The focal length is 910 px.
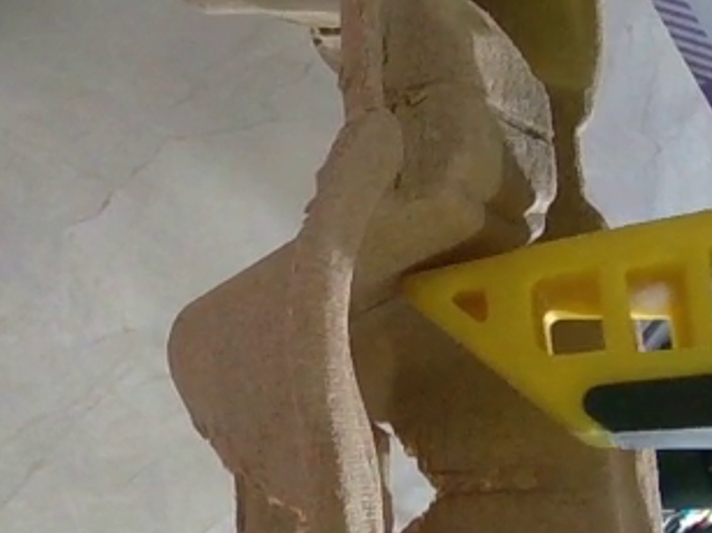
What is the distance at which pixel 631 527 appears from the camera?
0.154 m

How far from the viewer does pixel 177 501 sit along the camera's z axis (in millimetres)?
386

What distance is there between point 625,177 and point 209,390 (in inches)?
21.00

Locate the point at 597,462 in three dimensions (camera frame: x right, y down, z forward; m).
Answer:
(0.042, 0.034, 0.156)

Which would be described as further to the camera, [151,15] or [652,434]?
[151,15]

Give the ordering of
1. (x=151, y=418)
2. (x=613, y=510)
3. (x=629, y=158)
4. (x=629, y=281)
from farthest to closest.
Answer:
(x=629, y=158), (x=151, y=418), (x=613, y=510), (x=629, y=281)

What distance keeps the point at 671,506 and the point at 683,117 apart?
11.61 inches

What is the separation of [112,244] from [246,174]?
7.9cm

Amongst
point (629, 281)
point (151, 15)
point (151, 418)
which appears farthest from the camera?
point (151, 15)

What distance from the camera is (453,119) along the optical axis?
11.8 centimetres

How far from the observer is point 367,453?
3.56 inches

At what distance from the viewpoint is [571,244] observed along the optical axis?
0.395 feet

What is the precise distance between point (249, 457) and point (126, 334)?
0.979ft

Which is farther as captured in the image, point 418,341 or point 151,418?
point 151,418

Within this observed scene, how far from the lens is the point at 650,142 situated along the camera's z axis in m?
0.630

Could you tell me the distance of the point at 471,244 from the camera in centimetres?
13.4

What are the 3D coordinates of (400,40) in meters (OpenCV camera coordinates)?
(0.006, -0.029, 0.118)

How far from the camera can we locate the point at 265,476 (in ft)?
0.338

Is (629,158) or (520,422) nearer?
(520,422)

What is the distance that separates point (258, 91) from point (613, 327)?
366 millimetres

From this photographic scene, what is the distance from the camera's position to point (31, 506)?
354 mm

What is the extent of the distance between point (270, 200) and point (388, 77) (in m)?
0.335

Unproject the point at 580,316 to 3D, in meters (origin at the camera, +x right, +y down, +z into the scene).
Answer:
(0.032, 0.007, 0.130)
